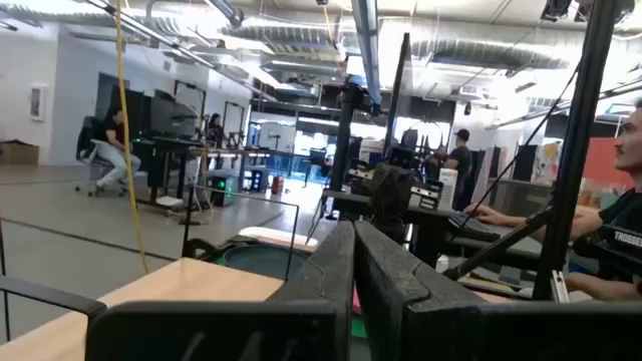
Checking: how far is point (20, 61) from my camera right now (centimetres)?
470.6 centimetres

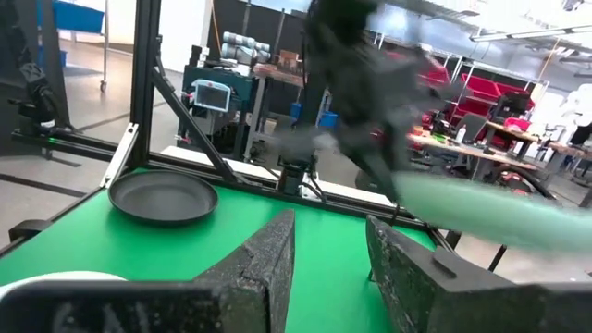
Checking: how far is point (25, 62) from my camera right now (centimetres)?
55.7 centimetres

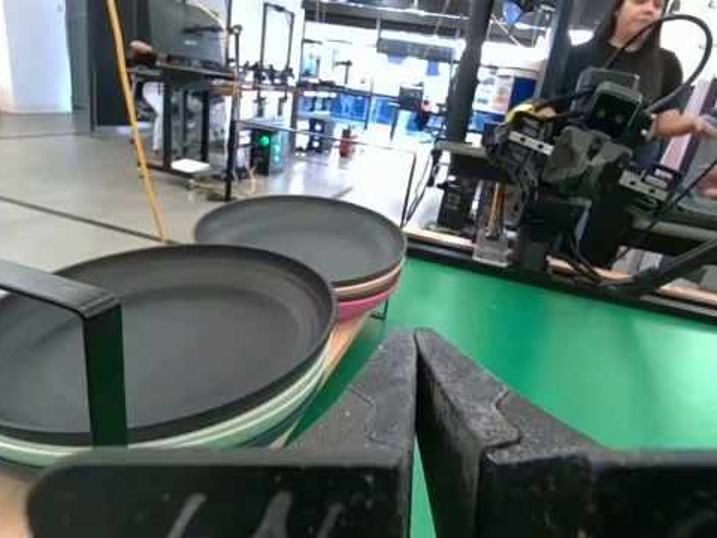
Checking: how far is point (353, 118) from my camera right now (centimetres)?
472.7 centimetres

